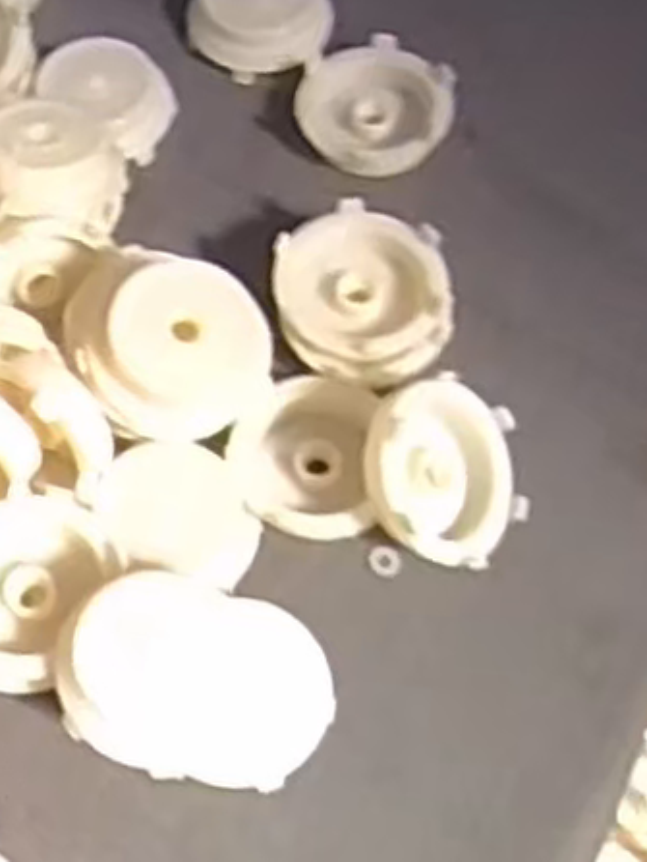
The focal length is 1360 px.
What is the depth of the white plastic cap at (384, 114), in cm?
49.4
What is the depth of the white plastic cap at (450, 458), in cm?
40.6
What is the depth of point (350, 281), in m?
0.433
